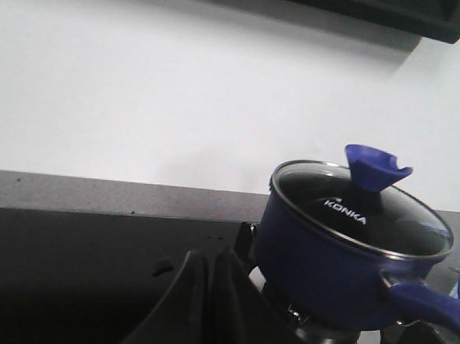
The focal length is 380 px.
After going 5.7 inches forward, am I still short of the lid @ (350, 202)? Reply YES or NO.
YES
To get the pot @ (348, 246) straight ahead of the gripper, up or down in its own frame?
Down
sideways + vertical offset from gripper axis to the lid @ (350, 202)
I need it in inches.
Right by 4.8 inches and down by 2.7 inches
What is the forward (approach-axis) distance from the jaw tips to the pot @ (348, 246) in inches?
About 6.1 inches
